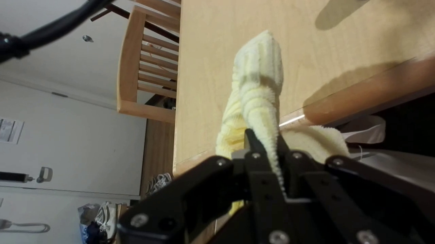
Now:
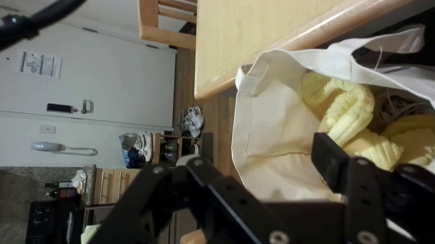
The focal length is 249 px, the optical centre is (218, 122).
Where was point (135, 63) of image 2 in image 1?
[103, 128]
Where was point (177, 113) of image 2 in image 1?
[146, 180]
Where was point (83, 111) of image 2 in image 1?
[39, 179]
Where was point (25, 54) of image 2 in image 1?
out of view
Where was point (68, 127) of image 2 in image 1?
[17, 199]
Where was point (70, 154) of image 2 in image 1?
[15, 231]
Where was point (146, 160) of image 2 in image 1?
[109, 236]
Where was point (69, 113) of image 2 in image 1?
[21, 182]
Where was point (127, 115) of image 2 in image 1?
[90, 183]
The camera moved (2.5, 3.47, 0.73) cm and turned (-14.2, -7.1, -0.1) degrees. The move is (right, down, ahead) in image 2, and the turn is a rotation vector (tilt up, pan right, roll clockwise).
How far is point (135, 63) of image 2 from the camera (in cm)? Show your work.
In image 1: (103, 128)
Lens distortion: small
Without the rotation = (103, 128) rotated by (14.2, 7.1, 0.1) degrees = (136, 66)
Shift in y = 66 − 63 = 3 px, too small to triangulate
Estimated depth ≈ 268.1 cm
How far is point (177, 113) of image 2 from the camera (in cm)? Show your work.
In image 1: (146, 180)
Lens distortion: small
Without the rotation = (146, 180) rotated by (14.2, 7.1, 0.1) degrees = (180, 116)
Shift in x = 180 − 177 = 3 px, too small to triangulate
Estimated depth ≈ 266.4 cm
